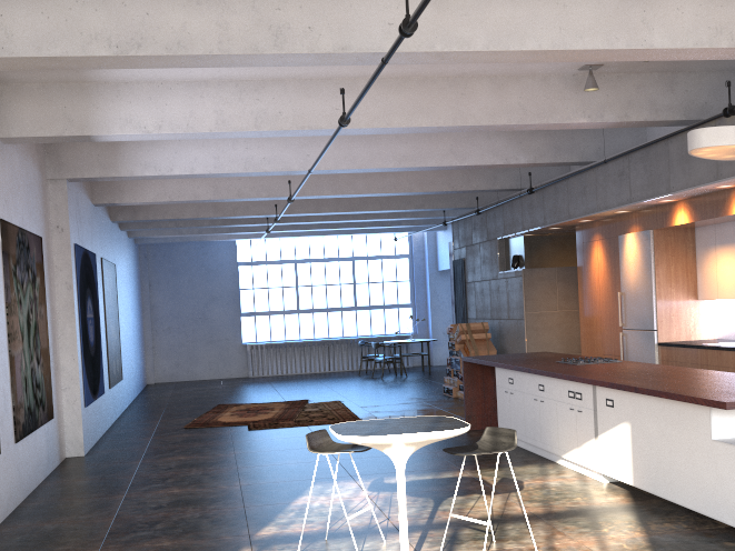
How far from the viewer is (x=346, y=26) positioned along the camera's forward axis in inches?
275

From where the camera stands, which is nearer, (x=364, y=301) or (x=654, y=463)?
(x=654, y=463)

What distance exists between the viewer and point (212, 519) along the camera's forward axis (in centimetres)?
804

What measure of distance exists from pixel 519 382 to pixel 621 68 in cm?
346

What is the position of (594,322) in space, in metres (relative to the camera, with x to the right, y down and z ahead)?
(3.25, 0.68, 14.10)

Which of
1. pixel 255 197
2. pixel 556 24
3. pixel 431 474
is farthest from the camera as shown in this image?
pixel 255 197

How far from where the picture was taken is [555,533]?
691 centimetres

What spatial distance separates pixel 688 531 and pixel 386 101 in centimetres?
520

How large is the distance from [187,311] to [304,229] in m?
4.82

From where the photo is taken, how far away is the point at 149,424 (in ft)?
50.6

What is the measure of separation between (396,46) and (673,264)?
23.2 ft

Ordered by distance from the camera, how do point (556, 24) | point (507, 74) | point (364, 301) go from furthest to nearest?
point (364, 301) > point (507, 74) > point (556, 24)

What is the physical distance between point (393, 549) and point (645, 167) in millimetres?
6215

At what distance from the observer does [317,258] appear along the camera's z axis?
1024 inches

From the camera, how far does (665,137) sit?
10.5 meters

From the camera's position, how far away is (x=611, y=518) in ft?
24.0

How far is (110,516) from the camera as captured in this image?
27.6 feet

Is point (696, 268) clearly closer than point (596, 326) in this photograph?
Yes

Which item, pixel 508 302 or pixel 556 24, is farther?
pixel 508 302

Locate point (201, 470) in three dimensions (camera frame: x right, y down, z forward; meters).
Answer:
(-1.80, 2.13, 10.62)

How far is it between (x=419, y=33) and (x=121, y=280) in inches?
530

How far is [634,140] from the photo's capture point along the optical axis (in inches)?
530

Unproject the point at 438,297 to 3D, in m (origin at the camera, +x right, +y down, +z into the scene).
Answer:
(1.88, 0.58, 25.99)
